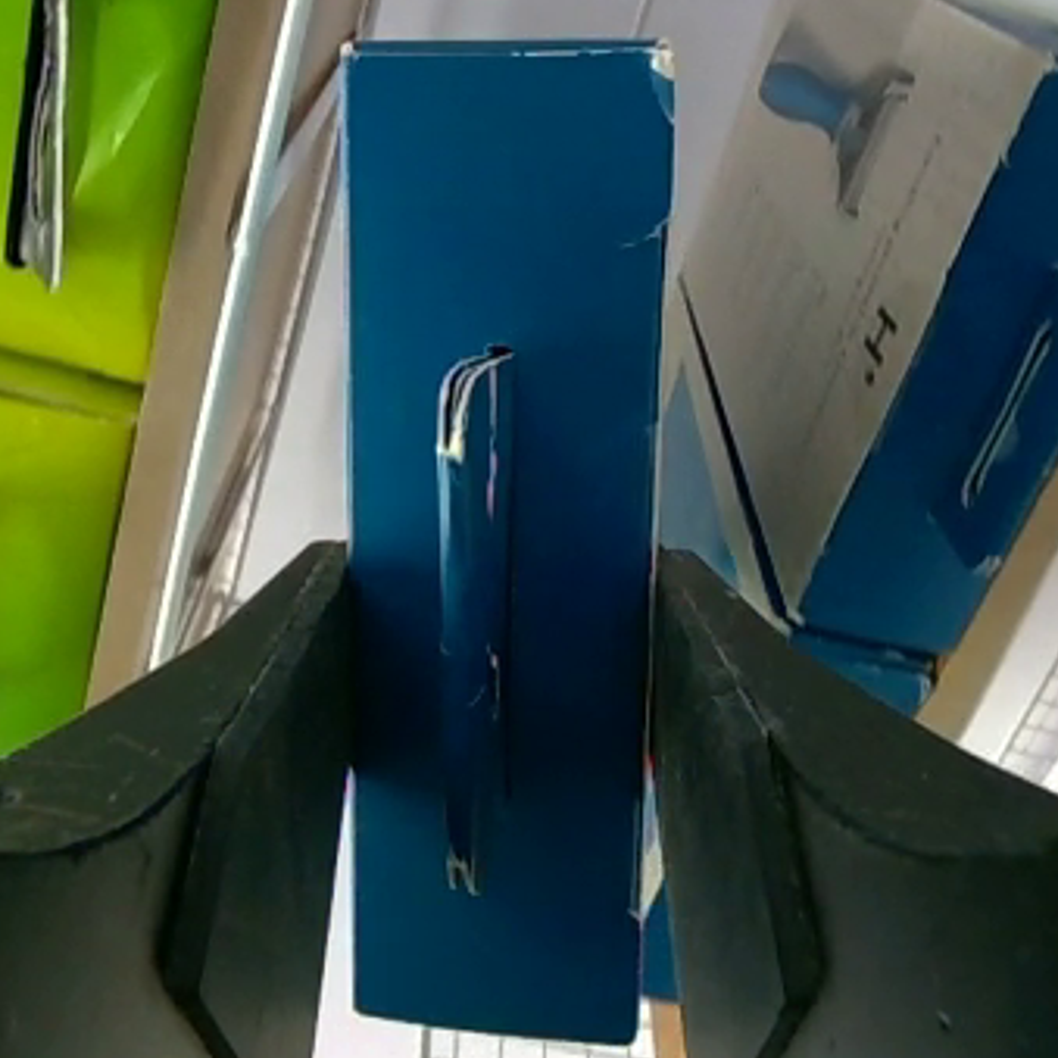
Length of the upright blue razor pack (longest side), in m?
0.107 m
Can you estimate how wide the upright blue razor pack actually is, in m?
0.031 m
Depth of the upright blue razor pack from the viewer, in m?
0.124 m
